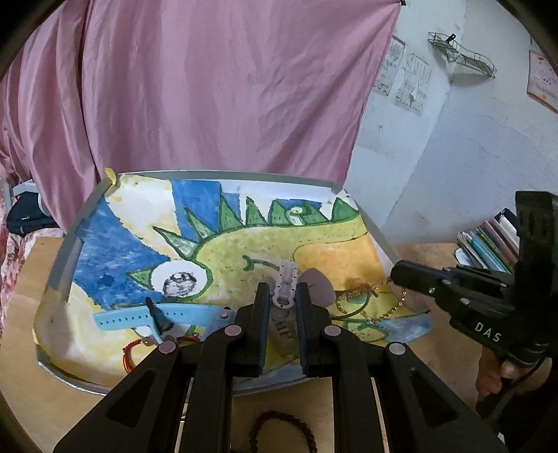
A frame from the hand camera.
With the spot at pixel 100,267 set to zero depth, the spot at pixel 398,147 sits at 0.682m.
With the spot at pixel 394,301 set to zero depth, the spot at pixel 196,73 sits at 0.247m.
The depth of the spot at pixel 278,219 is 0.275m.
